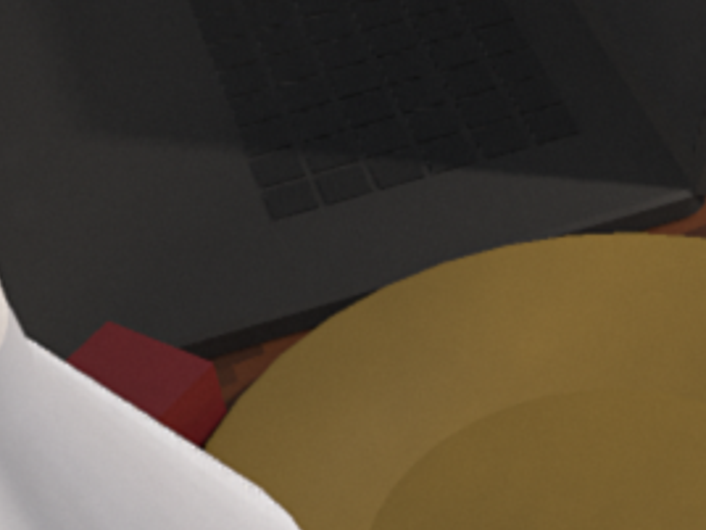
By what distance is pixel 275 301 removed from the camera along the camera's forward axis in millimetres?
686

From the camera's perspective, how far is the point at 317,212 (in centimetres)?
71.8

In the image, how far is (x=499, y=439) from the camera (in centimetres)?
63.4

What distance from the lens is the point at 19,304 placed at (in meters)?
0.705

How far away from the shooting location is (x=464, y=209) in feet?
2.318
